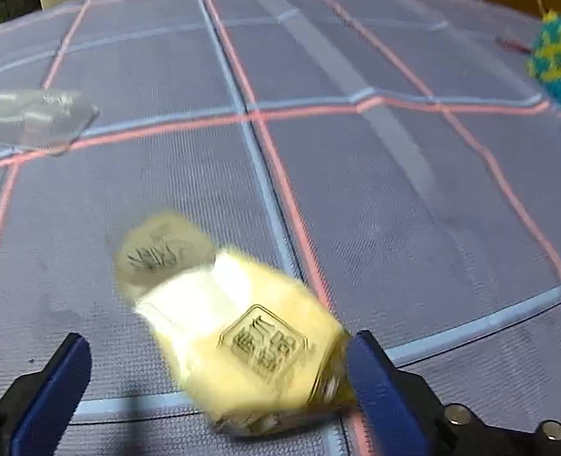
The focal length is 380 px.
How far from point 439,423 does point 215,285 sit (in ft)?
0.267

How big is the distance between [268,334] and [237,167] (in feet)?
0.366

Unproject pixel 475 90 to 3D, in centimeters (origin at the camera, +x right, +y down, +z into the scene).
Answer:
(18.0, -12.3, 29.1)

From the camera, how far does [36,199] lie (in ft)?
0.584

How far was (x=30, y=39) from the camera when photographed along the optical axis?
32.8 centimetres

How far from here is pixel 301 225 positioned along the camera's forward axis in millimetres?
180

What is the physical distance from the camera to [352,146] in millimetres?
221

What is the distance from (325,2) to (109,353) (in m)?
0.439

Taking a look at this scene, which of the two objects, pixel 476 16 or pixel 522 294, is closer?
pixel 522 294

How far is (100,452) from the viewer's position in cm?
10.7

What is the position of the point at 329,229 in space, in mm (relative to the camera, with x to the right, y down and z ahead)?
(24, 1, 180)

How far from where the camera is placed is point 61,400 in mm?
79

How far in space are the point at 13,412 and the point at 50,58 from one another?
0.354m

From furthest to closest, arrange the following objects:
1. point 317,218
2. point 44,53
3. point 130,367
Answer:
point 44,53
point 317,218
point 130,367

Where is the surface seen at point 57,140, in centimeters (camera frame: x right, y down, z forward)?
(-13.8, -5.7, 20.1)

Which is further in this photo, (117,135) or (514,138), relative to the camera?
(514,138)

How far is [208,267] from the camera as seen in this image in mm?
134

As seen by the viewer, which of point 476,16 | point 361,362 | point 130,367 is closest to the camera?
point 361,362

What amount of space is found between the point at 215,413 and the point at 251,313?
34mm

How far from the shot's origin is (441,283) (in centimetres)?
16.6

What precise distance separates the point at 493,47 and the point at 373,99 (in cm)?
27.7

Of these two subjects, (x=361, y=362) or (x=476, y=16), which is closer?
(x=361, y=362)

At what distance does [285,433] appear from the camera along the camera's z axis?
121 millimetres
